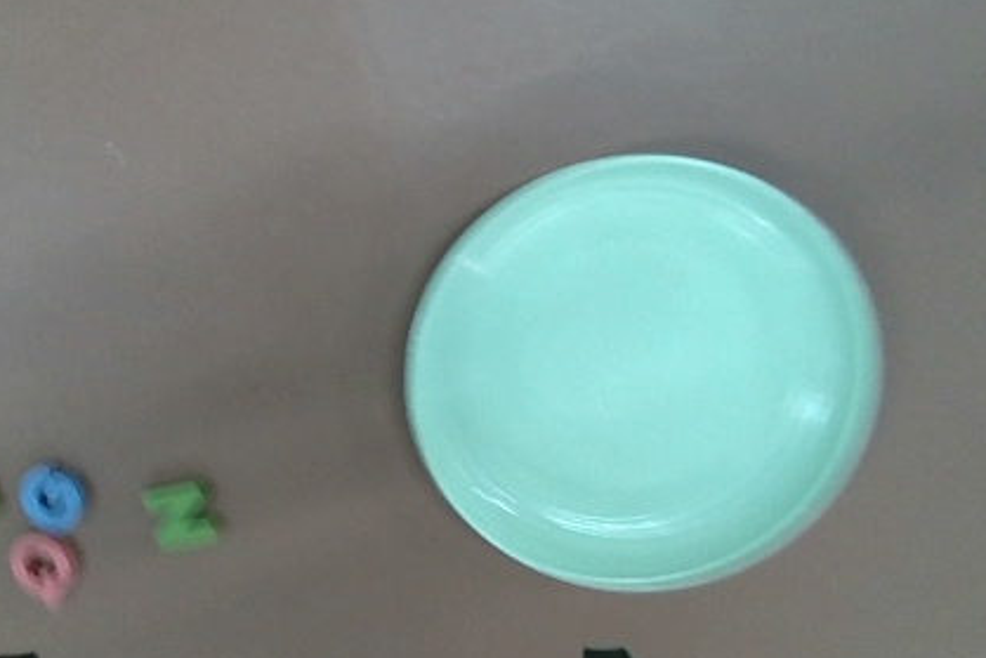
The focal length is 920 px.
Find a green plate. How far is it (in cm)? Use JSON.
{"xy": [642, 366], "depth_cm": 41.7}
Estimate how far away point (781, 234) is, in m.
0.390
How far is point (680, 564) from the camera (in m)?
0.428
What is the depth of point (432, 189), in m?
0.409
